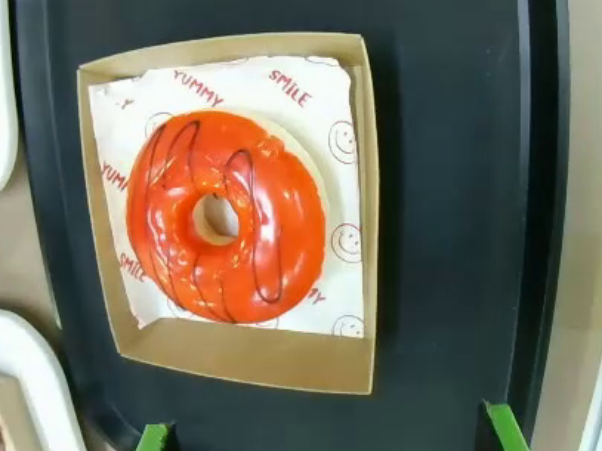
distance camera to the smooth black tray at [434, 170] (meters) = 0.217
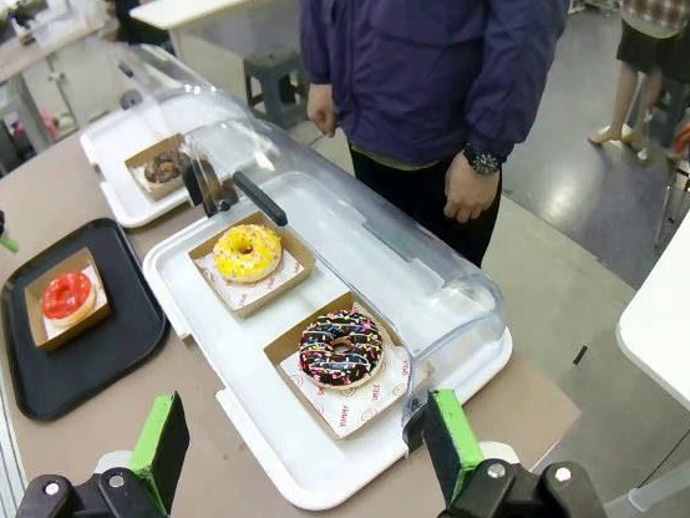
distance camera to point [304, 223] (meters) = 0.670
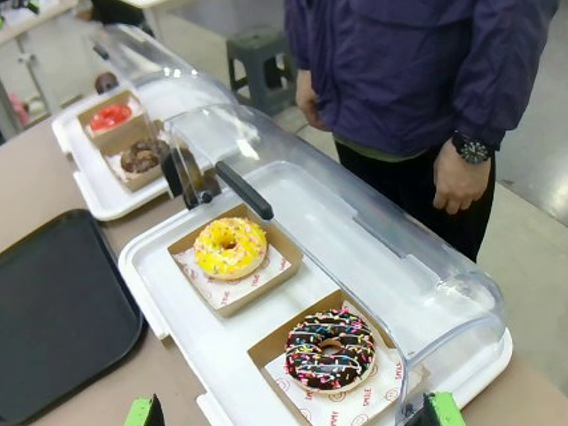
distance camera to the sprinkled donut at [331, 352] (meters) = 0.472
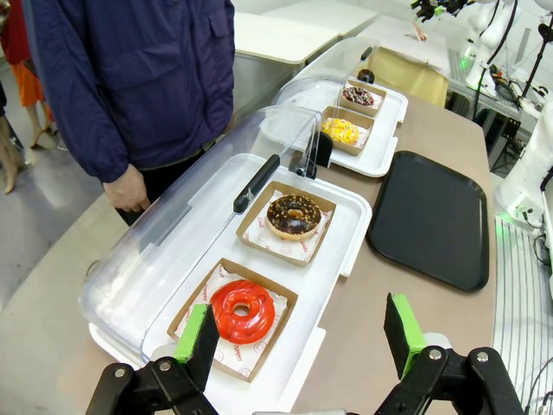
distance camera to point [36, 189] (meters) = 1.692
